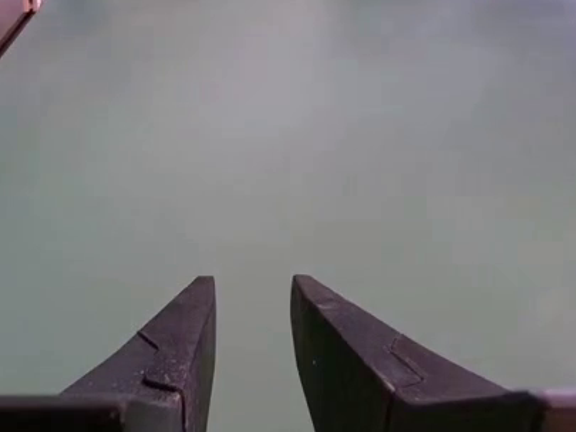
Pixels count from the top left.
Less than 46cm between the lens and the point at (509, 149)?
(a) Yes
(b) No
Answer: a
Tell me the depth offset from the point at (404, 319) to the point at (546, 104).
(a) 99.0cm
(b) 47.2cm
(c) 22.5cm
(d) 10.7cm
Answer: d
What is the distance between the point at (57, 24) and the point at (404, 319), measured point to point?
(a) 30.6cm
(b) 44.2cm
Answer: b
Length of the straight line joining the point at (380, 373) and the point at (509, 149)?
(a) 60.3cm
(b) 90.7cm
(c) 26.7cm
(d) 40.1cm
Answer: c
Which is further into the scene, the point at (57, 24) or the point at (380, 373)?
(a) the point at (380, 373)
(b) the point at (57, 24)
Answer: b
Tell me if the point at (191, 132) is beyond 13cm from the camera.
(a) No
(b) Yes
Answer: b
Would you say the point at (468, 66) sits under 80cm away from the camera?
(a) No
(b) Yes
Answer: b
